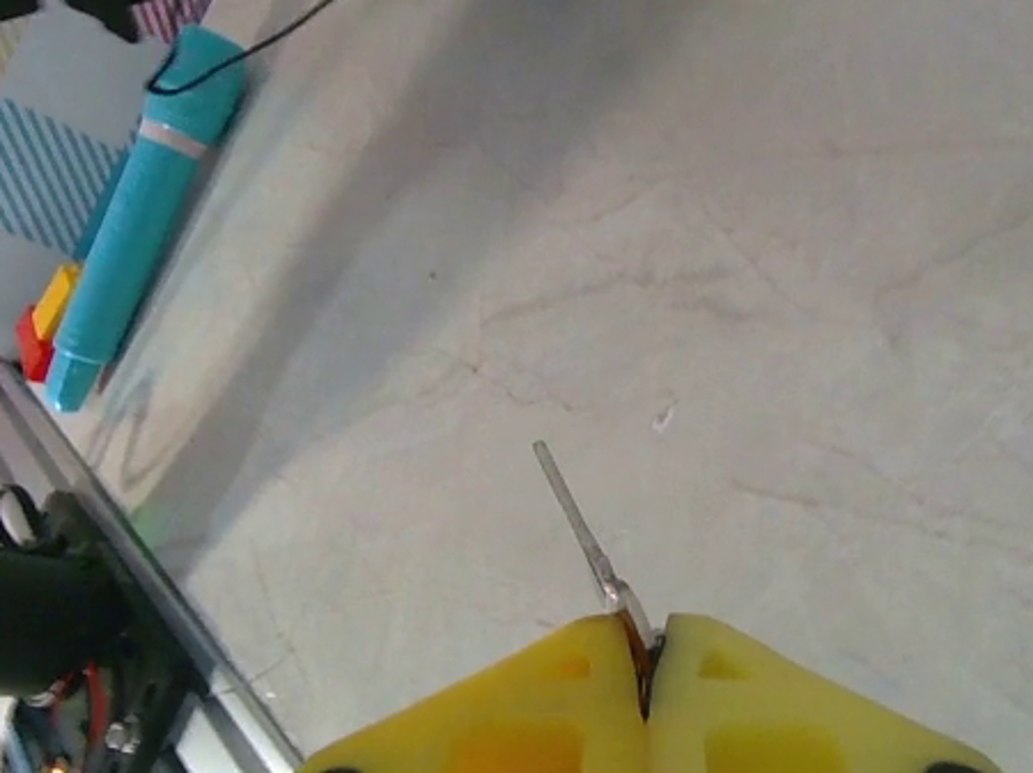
At which pixel can you see the blue marker, and how far away, in inches? It may not be in the frame, in which case answer None. (x=136, y=216), 20.0 in
